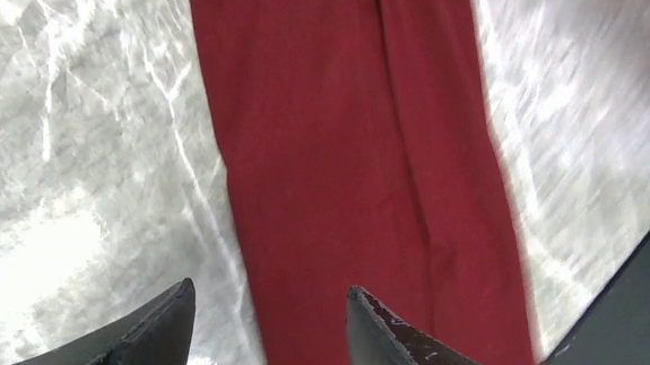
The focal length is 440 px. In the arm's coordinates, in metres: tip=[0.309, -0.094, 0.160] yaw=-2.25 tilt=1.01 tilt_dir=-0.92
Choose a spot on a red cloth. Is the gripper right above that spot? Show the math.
Red cloth: at (341, 76)
Where the gripper would land: (200, 286)
Offset right in the picture: about 0.098 m
Offset up in the picture: about 0.155 m
Picture right, in the arm's axes = (cos(yaw), sin(yaw)) = (cos(-2.25), sin(-2.25)) = (-0.628, -0.778)
Picture up, in the arm's axes = (-sin(yaw), cos(yaw)) = (0.778, -0.628)
Move = offset right * picture right + offset up * picture up = 0.098 * (-0.628, -0.778) + 0.155 * (0.778, -0.628) = (0.059, -0.174) m
New position = tip + move = (0.309, -0.094) + (0.059, -0.174) = (0.368, -0.268) m
Length of the move = sqrt(0.059^2 + (-0.174)^2) = 0.184 m
Lined up (within 0.02 m)? 0.184 >= 0.02, so no
